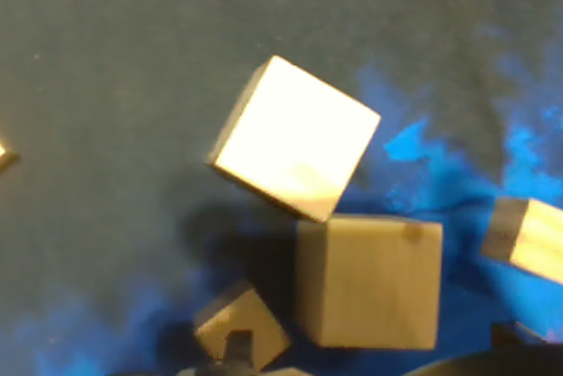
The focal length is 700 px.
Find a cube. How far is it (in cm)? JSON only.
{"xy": [534, 241], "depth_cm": 31.4}
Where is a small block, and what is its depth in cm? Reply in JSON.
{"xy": [236, 312], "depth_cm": 29.3}
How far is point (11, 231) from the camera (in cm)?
30.6
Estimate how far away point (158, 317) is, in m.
0.32
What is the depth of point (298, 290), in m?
0.32
